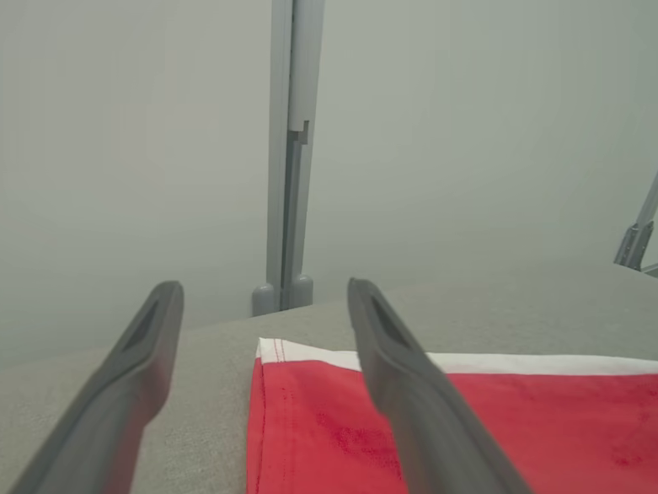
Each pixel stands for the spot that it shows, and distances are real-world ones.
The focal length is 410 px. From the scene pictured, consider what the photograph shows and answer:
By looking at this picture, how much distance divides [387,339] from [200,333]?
305 mm

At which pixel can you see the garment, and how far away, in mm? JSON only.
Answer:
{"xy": [576, 448], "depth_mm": 249}

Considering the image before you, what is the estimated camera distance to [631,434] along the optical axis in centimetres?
25.4

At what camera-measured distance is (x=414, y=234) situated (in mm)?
824

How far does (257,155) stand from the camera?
1.978 ft

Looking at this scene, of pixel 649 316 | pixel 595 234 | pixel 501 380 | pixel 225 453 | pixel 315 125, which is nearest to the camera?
pixel 225 453

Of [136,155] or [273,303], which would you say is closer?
[136,155]

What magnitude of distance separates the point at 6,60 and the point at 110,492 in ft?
1.744

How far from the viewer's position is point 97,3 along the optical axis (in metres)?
0.432

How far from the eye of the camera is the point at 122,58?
0.465m

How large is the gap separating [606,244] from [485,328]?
93.9cm

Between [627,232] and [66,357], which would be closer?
[66,357]

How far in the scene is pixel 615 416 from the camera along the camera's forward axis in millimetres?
266

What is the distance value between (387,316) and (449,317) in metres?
0.343

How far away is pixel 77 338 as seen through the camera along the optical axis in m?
0.563

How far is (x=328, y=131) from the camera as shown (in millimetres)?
651

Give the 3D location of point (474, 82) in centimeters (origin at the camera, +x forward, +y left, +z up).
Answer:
(74.1, -24.3, 27.8)

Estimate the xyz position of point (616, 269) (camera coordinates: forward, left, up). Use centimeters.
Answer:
(59.2, -37.9, -3.0)

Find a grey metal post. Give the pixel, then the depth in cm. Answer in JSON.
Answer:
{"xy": [292, 127], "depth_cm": 62.5}
